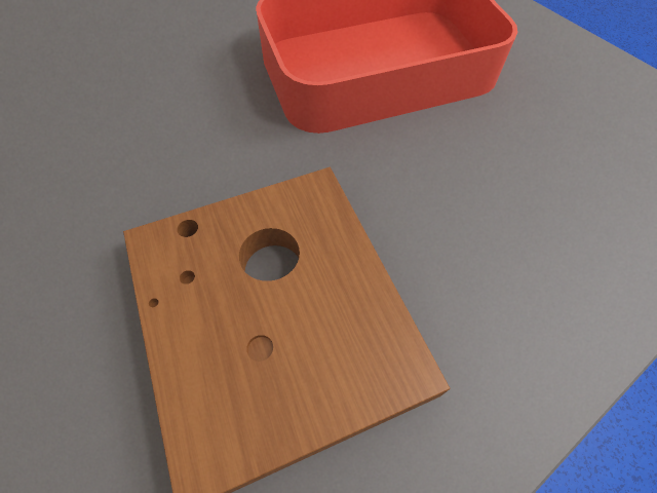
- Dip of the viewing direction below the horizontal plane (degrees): 60
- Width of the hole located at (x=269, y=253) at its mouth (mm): 47
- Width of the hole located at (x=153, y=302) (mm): 7
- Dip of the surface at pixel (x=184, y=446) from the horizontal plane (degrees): 0
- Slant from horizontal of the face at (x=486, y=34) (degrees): 90
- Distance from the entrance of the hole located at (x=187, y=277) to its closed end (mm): 9
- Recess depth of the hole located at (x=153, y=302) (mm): 6
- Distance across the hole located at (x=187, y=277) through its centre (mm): 11
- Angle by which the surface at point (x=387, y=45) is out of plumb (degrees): 90
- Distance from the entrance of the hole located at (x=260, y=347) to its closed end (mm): 4
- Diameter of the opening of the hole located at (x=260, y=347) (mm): 18
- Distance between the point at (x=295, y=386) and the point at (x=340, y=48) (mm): 392
